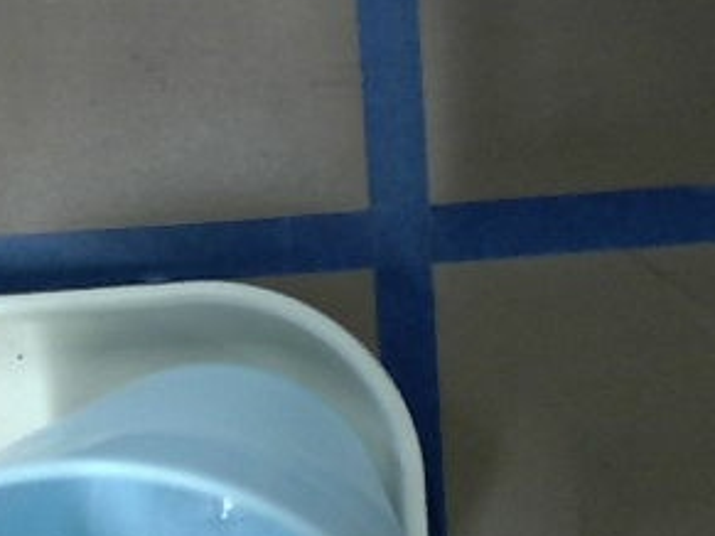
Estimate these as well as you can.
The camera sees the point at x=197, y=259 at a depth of 192 mm.
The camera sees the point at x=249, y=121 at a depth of 188 mm.
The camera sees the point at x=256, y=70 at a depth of 186 mm.
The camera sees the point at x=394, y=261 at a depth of 191 mm.
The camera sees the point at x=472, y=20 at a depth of 184 mm.
